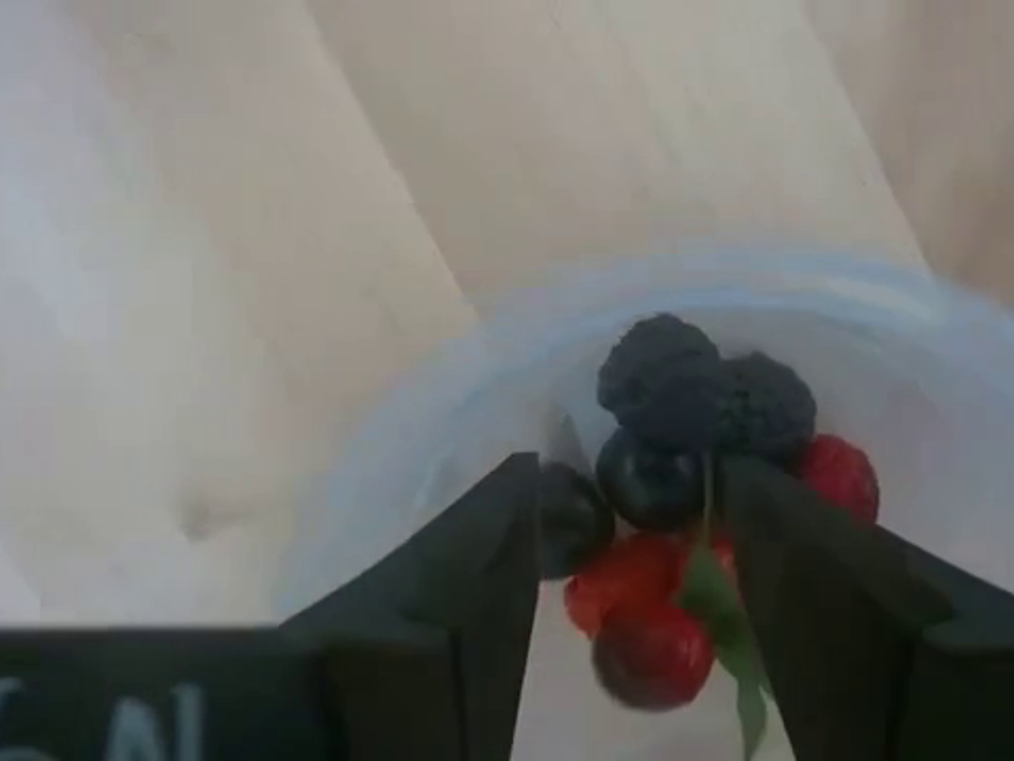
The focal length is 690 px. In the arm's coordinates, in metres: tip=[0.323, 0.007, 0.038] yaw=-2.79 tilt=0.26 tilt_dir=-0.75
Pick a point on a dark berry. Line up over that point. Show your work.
Dark berry: at (649, 476)
Going straight down, the gripper lands at: (652, 455)
Offset right in the picture ≈ 0.000 m
Offset up in the picture ≈ -0.004 m
Picture right, in the arm's axes = (cos(yaw), sin(yaw)) = (cos(-2.79), sin(-2.79)) = (-0.939, -0.344)
Picture up, in the arm's axes = (-sin(yaw), cos(yaw)) = (0.344, -0.939)
Move = offset right × picture right + offset up × picture up = 0.000 × (-0.939, -0.344) + (-0.004) × (0.344, -0.939) = (-0.001, 0.004) m
Target = tip + move = (0.323, 0.007) + (-0.001, 0.004) = (0.322, 0.011) m
Length of the move = √((-0.001)² + 0.004²) = 0.004 m
Lined up before moving (within 0.02 m)? 0.004 < 0.02, so yes
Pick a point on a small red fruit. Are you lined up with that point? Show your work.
Small red fruit: at (856, 489)
Going straight down, the gripper lands at: (652, 455)
Offset right in the picture ≈ 0.041 m
Offset up in the picture ≈ -0.008 m
Picture right, in the arm's axes = (cos(yaw), sin(yaw)) = (cos(-2.79), sin(-2.79)) = (-0.939, -0.344)
Picture up, in the arm's axes = (-sin(yaw), cos(yaw)) = (0.344, -0.939)
Move = offset right × picture right + offset up × picture up = 0.041 × (-0.939, -0.344) + (-0.008) × (0.344, -0.939) = (-0.041, -0.007) m
Target = tip + move = (0.323, 0.007) + (-0.041, -0.007) = (0.282, 0.000) m
Length of the move = √((-0.041)² + (-0.007)²) = 0.042 m
Lined up (within 0.02 m)? 0.042 ≥ 0.02, so no
